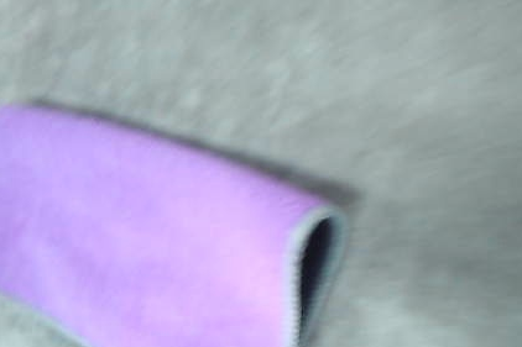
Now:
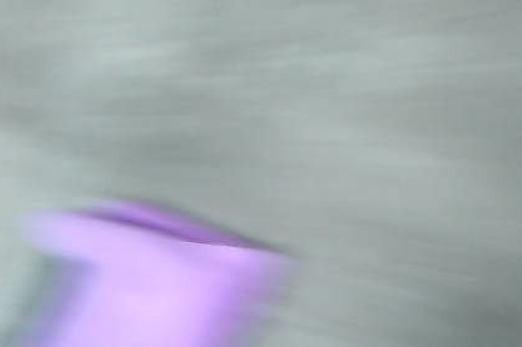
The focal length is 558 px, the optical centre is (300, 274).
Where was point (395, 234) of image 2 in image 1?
[264, 66]
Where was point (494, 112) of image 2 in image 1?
out of view
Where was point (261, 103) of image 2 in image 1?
out of view
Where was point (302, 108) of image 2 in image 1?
out of view
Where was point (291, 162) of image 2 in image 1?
[166, 16]
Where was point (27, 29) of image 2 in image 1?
out of view
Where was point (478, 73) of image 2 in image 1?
out of view
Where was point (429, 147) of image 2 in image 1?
out of view
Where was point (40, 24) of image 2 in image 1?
out of view
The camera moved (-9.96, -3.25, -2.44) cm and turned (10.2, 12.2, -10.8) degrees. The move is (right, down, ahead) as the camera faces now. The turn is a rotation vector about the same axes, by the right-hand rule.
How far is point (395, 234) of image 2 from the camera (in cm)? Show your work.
In image 1: (264, 66)
Lens distortion: small
Without the rotation = (264, 66) rotated by (-10.2, -12.2, 10.8) degrees = (177, 155)
Parallax in x = 177 − 395 = -218 px
Pixels from centre = 177 − 300 = -123 px
Depth = (focal length × move right − pixels from centre × move ahead) / parallax = (558 × (-9.96) − (-123) × (-2.44)) / (-218) = (-5557.68 − 300.12) / (-218) = -5857.8 / (-218) = 26.9 cm
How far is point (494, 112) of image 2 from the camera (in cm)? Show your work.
In image 1: out of view, so can't triangulate
Depth ≈ 26.8 cm
